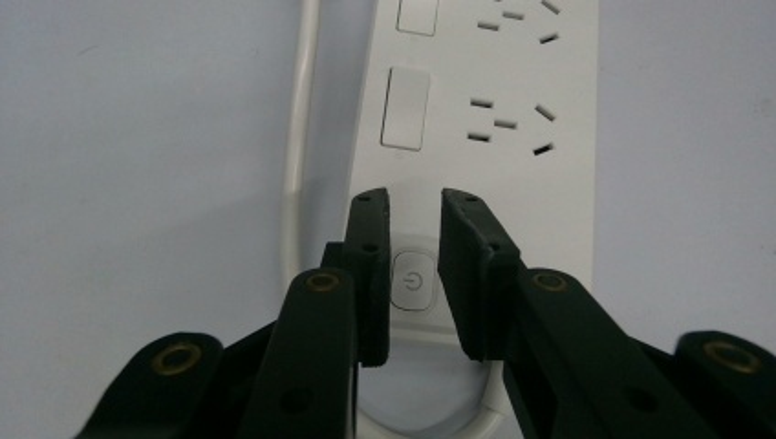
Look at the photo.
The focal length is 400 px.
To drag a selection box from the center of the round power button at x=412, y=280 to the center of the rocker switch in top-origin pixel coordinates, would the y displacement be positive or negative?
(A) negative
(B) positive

A

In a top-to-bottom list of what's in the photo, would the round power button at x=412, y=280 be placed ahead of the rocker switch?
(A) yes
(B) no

B

